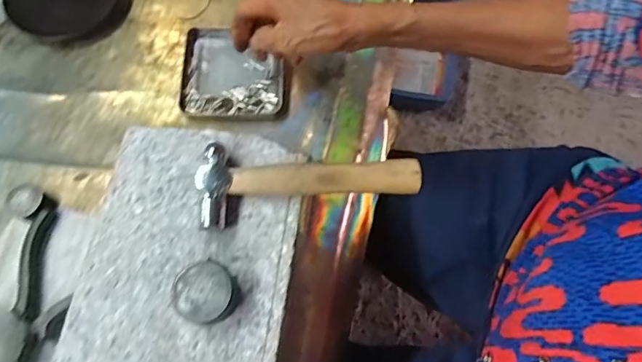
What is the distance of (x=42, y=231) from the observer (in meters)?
0.402

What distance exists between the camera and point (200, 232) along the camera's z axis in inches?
12.66

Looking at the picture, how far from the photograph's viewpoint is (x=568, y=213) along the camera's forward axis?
15.72 inches

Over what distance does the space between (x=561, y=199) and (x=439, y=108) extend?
25.23 inches

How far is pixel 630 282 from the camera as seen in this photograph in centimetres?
23.8

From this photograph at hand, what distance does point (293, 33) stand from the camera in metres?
0.358

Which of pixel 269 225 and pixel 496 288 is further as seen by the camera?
pixel 496 288

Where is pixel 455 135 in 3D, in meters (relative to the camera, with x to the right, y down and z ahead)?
(0.294, -0.101, 1.025)

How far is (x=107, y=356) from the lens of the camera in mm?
295

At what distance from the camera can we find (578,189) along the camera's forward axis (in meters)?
0.416

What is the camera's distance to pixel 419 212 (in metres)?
0.451

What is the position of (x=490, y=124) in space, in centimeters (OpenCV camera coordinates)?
(37.0, -12.4, 102.1)

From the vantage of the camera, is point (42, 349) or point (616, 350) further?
point (42, 349)

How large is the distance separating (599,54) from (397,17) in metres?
0.142

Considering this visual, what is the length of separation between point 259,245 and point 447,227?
20.7 cm

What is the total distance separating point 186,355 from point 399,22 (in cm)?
27.4

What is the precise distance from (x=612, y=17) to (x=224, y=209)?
0.289 metres

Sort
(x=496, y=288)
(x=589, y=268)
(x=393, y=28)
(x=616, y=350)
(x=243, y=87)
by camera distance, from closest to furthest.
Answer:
1. (x=616, y=350)
2. (x=589, y=268)
3. (x=393, y=28)
4. (x=496, y=288)
5. (x=243, y=87)

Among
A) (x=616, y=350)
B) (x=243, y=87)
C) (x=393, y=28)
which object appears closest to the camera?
(x=616, y=350)

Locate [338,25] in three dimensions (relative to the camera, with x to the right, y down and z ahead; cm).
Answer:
(1.3, -11.7, 34.9)

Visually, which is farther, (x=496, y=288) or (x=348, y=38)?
(x=496, y=288)

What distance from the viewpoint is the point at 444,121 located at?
103.1 centimetres

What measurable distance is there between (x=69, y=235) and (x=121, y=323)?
5.56 inches
